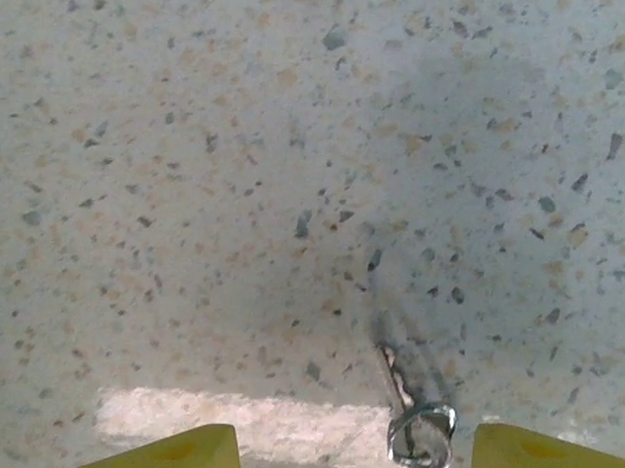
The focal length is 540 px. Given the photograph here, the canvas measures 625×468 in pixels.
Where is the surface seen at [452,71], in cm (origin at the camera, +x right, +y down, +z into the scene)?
(2.6, -3.0, 9.9)

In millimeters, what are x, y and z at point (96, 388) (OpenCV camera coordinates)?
(-51, 37, 130)

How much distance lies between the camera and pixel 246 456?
0.125m

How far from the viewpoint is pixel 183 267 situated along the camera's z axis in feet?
0.391

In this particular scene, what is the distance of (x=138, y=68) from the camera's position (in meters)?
0.113

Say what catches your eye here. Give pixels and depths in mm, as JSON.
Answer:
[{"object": "key", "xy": [411, 399], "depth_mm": 114}]

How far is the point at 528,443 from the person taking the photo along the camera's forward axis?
7.8cm

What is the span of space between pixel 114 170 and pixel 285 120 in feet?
0.129

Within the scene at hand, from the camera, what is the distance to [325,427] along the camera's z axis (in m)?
0.119

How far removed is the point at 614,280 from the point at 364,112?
58mm

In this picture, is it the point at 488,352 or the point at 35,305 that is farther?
the point at 35,305

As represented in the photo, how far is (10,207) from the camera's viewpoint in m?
0.126

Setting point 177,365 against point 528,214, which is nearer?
point 528,214

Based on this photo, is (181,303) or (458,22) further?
(181,303)

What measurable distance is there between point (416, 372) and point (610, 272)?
0.043 m

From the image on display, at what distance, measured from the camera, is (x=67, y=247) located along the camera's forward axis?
125 millimetres

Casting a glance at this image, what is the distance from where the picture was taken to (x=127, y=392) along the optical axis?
0.129 meters
